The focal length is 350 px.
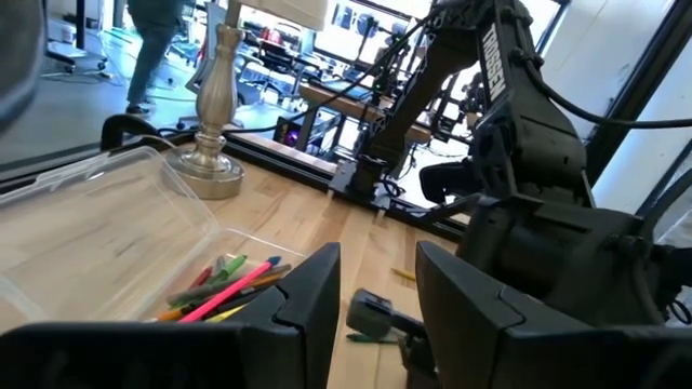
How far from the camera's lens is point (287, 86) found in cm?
389.4

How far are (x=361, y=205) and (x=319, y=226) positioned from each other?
154 mm

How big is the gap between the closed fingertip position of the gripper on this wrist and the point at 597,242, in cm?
15.8

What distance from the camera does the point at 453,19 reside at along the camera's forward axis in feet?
1.368

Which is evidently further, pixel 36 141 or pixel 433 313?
pixel 36 141

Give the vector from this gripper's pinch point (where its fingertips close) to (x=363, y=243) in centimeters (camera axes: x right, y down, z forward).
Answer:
(1.5, 5.6, 47.0)

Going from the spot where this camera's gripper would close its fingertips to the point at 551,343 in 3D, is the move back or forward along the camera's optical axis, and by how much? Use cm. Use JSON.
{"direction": "back", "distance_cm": 6.3}

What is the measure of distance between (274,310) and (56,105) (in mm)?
3512

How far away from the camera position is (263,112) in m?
3.647

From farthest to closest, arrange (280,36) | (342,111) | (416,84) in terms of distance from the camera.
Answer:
(280,36), (342,111), (416,84)

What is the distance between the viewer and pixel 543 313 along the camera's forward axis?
0.062 meters

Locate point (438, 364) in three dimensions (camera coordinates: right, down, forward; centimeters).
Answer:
(2.3, 4.2, 8.7)

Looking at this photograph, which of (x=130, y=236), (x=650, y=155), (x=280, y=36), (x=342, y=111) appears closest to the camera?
(x=130, y=236)

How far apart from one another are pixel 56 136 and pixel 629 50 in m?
4.666

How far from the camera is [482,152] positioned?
0.878 feet

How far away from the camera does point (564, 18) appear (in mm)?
3304

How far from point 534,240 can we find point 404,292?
0.304 meters

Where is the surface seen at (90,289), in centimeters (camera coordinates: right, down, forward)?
(-24.2, 8.6, 32.5)

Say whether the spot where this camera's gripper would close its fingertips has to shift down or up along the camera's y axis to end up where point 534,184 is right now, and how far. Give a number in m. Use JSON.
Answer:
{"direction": "up", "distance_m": 0.029}

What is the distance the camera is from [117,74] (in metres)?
3.740

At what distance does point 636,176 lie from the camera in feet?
9.886

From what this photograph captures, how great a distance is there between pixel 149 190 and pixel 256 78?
3.565 meters

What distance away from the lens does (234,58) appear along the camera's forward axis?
505 millimetres

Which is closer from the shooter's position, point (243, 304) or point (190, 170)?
point (243, 304)

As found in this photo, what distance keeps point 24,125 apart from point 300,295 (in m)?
3.020

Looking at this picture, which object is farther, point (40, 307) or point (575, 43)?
point (575, 43)

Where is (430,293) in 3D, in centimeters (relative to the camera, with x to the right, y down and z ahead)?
(2.1, 2.5, 9.1)
